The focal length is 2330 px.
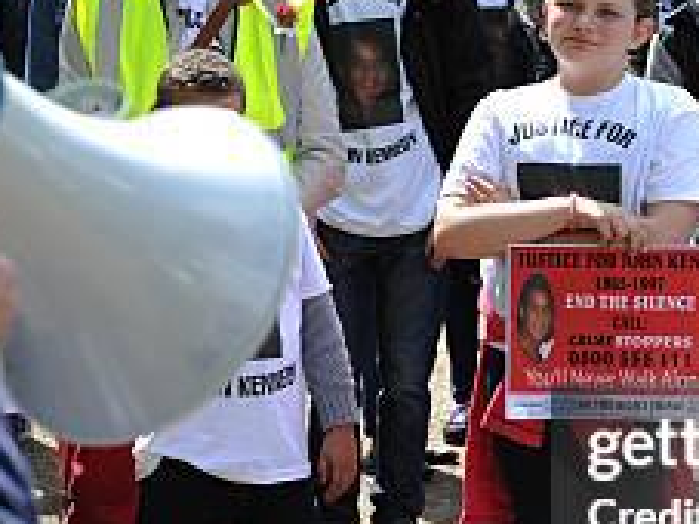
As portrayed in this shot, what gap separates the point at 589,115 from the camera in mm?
5686

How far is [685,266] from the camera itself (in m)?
5.51

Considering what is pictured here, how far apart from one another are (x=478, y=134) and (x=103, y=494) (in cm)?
130

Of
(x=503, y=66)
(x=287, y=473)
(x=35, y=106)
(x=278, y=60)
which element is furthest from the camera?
(x=503, y=66)

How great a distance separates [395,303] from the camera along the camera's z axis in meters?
7.56

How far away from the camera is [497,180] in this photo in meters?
5.70

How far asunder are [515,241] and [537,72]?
3.03m

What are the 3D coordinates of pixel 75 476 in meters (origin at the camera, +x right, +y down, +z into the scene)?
(-0.69, 0.54, 5.84)

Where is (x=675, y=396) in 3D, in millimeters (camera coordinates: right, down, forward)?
(778, 319, 5539)

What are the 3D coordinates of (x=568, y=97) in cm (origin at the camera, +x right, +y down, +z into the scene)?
(54, -41, 573)

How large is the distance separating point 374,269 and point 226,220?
5754 mm

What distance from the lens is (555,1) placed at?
224 inches

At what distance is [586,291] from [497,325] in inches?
9.6

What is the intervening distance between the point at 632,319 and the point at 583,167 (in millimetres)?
396

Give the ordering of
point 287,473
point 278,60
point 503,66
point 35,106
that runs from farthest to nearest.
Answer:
1. point 503,66
2. point 278,60
3. point 287,473
4. point 35,106

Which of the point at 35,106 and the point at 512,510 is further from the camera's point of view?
the point at 512,510

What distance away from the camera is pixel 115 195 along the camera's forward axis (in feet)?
5.90

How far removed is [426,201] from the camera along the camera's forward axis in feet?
24.6

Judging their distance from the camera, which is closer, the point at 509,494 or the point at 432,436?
the point at 509,494

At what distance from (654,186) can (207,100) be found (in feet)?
3.66

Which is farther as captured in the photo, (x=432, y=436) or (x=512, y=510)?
(x=432, y=436)

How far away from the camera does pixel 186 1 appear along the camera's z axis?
6366 millimetres

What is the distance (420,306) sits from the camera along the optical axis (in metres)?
7.54
